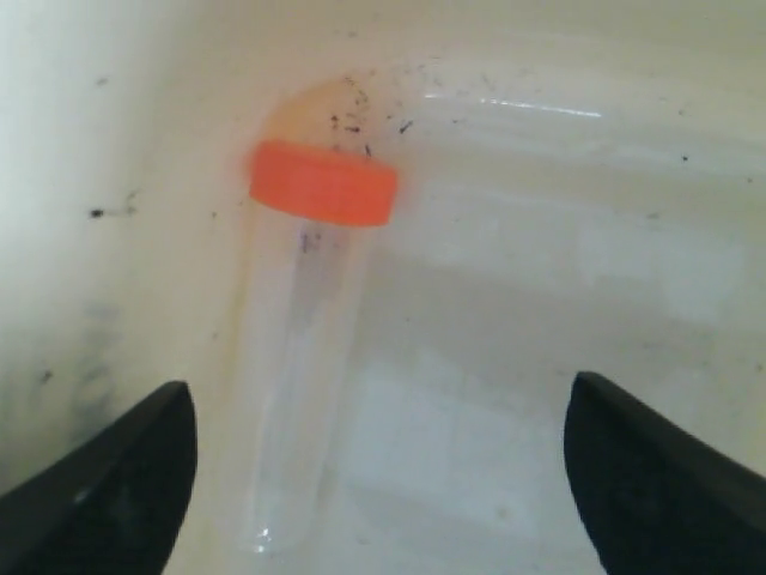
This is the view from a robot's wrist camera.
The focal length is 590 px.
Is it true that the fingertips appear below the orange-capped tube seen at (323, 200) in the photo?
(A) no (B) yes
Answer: B
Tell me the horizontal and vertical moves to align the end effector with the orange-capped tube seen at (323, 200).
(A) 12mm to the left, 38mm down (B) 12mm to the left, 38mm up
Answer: B
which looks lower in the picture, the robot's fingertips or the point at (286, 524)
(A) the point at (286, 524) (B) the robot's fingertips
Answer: A
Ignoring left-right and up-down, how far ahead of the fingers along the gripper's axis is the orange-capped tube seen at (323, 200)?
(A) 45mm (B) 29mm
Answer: B
